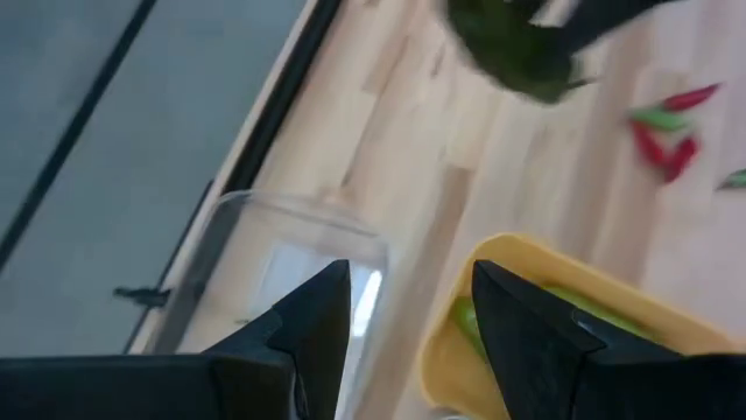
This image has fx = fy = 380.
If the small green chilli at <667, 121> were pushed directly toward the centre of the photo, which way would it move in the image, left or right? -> Left
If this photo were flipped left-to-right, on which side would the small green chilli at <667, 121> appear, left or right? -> Left
